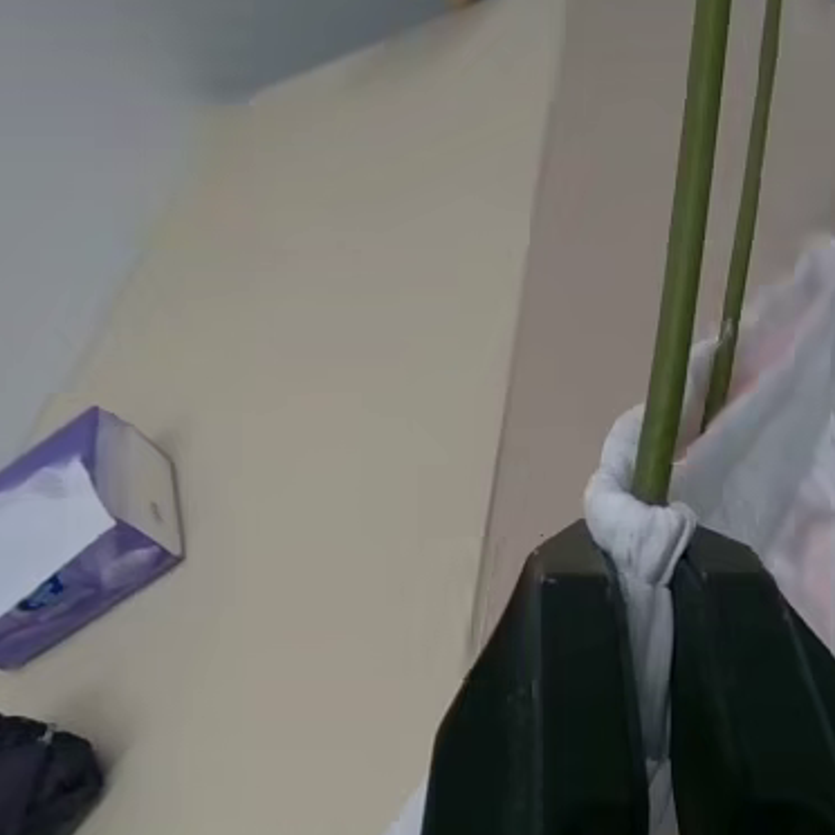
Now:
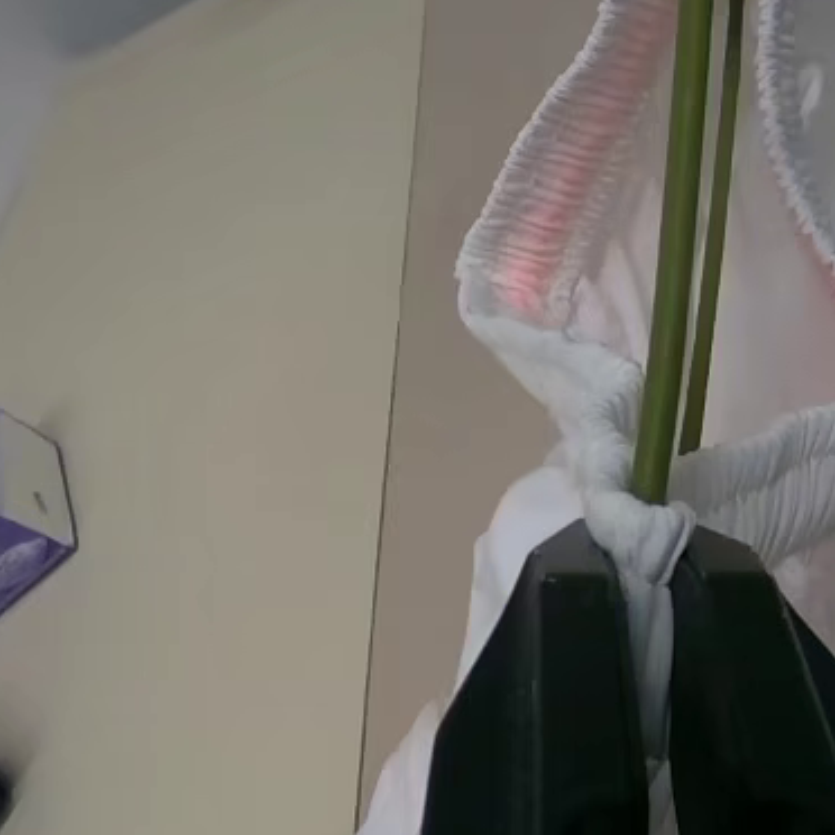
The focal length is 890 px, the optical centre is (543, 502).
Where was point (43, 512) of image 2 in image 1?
[158, 523]
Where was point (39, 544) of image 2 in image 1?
[153, 551]
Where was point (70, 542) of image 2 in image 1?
[178, 553]
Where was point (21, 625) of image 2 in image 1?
[127, 623]
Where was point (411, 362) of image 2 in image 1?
[518, 422]
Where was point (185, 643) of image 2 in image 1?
[283, 658]
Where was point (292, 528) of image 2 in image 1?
[393, 563]
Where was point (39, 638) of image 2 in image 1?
[143, 638]
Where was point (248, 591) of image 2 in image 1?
[346, 617]
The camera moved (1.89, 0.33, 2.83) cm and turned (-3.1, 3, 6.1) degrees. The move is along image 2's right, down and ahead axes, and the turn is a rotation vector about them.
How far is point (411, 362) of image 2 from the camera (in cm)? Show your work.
Same point in image 1: (518, 422)
Lens distortion: small
Corrected for the turn = (518, 422) rotated by (3.1, -3, -6.1) degrees = (460, 379)
Disparity in x = 460 - 411 = 49 px
Pixels from centre = 460 - 543 = -83 px
Depth = (focal length · move right - pixels from centre · move ahead) / disparity = (890 · 1.89 - (-83) · 2.83) / 49 = (1682.1 - (-234.89)) / 49 = 1916.99 / 49 = 39.1 cm
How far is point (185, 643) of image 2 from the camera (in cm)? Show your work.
Same point in image 1: (283, 658)
Lens distortion: small
Corrected for the turn = (283, 658) rotated by (3.1, -3, -6.1) degrees = (250, 640)
Disparity in x = 250 - 185 = 65 px
Pixels from centre = 250 - 543 = -293 px
Depth = (focal length · move right - pixels from centre · move ahead) / disparity = (890 · 1.89 - (-293) · 2.83) / 65 = (1682.1 - (-829.19)) / 65 = 2511.29 / 65 = 38.6 cm
